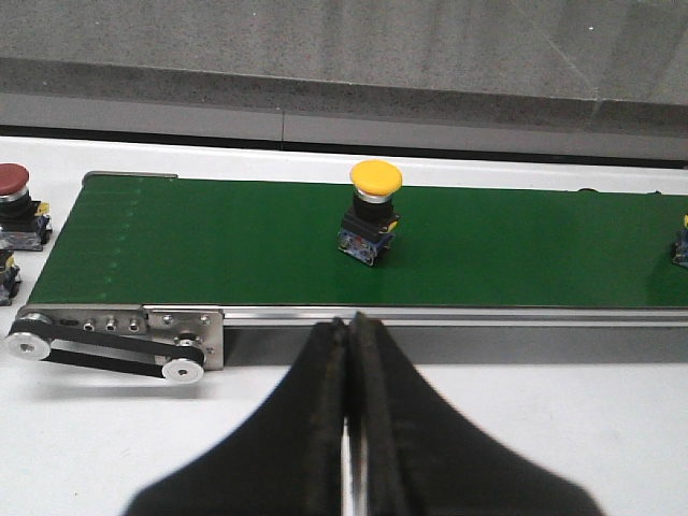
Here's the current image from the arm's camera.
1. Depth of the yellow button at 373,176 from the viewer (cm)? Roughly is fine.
37
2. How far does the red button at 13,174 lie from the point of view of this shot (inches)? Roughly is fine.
17
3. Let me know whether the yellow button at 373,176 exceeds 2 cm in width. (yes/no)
Yes
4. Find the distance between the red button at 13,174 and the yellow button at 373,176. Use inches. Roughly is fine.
12
